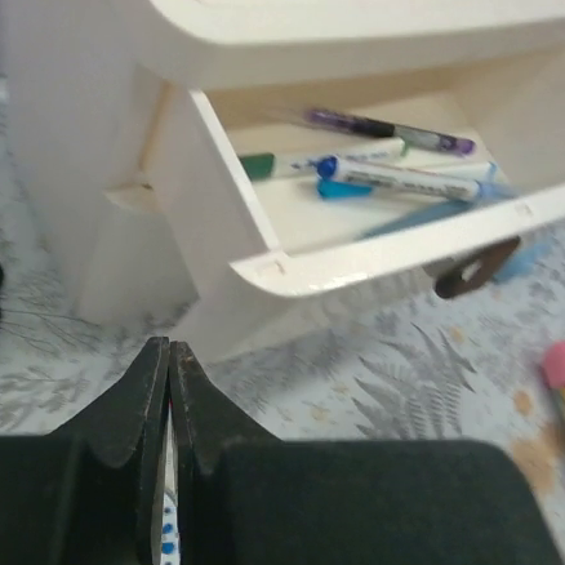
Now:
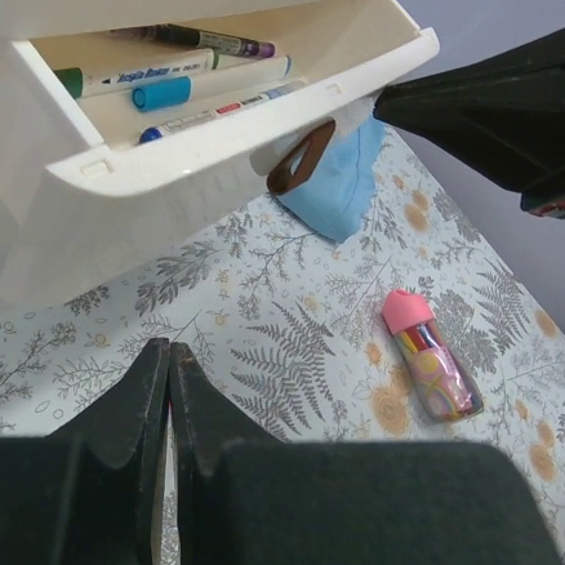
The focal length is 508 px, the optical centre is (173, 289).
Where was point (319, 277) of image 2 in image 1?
[470, 312]
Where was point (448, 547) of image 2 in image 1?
on the gripper
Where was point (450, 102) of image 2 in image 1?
out of view
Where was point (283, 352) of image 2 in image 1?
[414, 374]
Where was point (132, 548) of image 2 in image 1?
on the gripper
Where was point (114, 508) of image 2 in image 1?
on the gripper
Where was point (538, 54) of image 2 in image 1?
moved
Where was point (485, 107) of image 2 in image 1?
out of view
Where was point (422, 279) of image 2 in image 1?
out of view
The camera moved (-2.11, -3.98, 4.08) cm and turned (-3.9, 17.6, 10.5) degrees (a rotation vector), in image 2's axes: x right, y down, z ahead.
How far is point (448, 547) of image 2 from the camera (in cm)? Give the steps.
Match in image 1: it moves with the camera, so can't triangulate
Depth ≈ 3.0 cm
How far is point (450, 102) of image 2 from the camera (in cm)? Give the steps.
Match in image 1: out of view, so can't triangulate
Depth ≈ 22.0 cm
